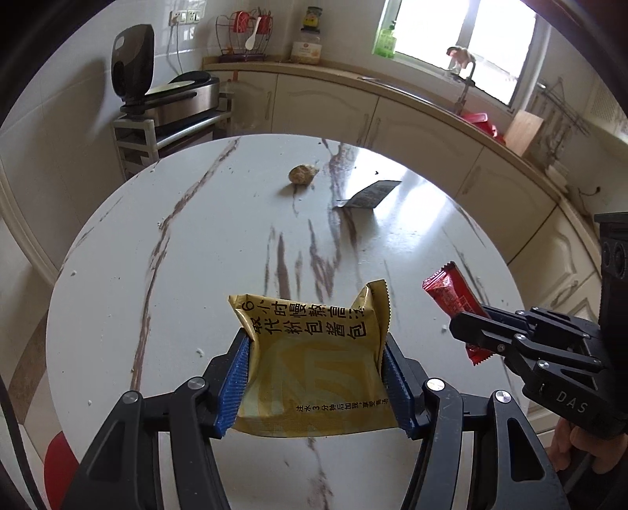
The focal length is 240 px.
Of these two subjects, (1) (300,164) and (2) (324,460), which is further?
(1) (300,164)

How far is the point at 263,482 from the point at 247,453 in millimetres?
28

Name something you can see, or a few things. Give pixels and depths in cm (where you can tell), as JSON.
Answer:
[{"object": "red wrapper", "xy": [451, 298]}, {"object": "round marble table", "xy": [196, 235], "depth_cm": 28.8}, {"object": "silver sachet", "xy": [369, 194]}, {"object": "yellow sauce packet", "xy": [314, 361], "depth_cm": 10.1}, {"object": "red stool", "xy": [59, 467]}, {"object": "grill appliance", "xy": [173, 102], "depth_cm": 64.1}]

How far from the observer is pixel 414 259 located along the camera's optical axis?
0.327 metres

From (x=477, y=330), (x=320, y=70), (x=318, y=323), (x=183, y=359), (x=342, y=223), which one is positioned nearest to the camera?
(x=318, y=323)

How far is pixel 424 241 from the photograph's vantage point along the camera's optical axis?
35.6 cm

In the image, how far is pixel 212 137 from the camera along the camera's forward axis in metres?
0.940

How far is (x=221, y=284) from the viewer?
25.3cm

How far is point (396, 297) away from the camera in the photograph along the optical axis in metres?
0.279

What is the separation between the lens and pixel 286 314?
0.342 ft

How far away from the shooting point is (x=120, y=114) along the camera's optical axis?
0.633 m

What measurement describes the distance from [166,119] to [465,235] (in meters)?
0.953

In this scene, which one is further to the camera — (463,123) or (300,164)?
(463,123)

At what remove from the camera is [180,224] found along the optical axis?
0.294m

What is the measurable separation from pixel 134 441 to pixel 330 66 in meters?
1.610

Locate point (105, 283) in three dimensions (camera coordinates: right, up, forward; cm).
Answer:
(-23.6, -1.1, 22.2)

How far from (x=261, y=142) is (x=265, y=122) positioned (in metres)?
0.681

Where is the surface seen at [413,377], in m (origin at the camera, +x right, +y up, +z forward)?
(0.035, -0.037, 0.081)
